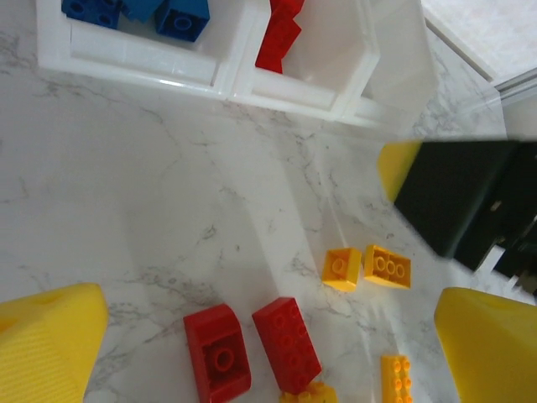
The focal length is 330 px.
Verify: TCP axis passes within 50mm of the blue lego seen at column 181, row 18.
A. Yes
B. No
B

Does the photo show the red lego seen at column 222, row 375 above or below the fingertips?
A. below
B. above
A

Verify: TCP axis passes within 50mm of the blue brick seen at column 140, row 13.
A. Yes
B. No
B

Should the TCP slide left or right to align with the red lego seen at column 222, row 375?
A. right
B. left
B

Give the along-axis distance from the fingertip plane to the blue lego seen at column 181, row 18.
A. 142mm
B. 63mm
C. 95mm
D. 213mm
D

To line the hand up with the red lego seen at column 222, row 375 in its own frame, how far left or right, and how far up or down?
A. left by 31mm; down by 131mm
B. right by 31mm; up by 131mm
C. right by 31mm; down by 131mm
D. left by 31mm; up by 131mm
A

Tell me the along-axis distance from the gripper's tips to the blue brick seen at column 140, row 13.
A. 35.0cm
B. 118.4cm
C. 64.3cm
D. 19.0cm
D

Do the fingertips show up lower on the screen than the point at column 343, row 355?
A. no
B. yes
A

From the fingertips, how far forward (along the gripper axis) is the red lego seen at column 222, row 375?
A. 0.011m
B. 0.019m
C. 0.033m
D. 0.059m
D

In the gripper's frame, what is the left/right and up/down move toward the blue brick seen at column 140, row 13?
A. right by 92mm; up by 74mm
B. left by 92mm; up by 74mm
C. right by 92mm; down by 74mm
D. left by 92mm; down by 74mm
B

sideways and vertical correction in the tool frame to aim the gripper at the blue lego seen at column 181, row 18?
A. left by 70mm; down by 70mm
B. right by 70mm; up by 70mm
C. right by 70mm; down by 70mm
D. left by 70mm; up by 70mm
D

